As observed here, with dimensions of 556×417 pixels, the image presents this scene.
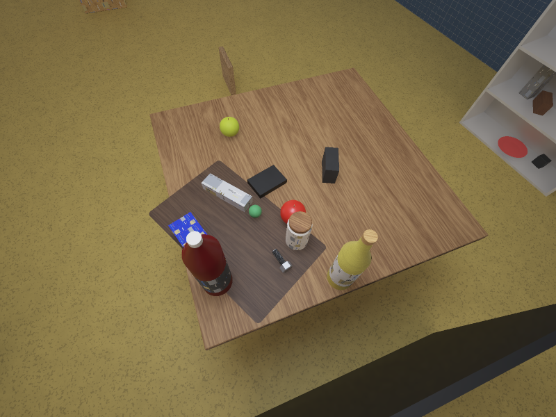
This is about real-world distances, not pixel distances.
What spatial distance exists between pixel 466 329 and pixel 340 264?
71.1 centimetres

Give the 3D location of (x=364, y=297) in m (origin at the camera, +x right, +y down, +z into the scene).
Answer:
(0.451, 0.462, 1.502)

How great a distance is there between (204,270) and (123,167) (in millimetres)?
1557

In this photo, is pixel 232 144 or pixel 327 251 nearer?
pixel 327 251

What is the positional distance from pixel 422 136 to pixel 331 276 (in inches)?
67.14

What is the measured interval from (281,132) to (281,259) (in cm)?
53.7

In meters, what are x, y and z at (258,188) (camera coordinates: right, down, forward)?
(-0.065, -0.068, 0.983)

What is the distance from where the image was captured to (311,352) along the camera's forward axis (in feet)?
4.481

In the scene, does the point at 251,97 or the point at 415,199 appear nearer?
the point at 415,199

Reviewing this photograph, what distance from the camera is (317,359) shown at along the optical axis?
4.436 ft

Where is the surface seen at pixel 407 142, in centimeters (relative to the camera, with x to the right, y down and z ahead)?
(51.3, -26.3, 114.0)

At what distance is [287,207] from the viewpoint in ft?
2.928

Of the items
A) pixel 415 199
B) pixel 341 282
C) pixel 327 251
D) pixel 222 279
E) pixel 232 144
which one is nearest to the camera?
pixel 222 279

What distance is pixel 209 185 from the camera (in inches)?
38.03

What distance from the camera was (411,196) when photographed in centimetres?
101.3

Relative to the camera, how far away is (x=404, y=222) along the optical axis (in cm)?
96.0

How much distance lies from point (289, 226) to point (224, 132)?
49.8cm

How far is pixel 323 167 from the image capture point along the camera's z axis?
1.022 meters

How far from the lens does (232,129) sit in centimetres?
107.6

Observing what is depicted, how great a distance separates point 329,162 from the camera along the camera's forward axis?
0.981m

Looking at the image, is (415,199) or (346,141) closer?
(415,199)

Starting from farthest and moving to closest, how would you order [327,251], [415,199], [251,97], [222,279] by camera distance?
[251,97] → [415,199] → [327,251] → [222,279]

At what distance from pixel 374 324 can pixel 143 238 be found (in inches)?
52.05
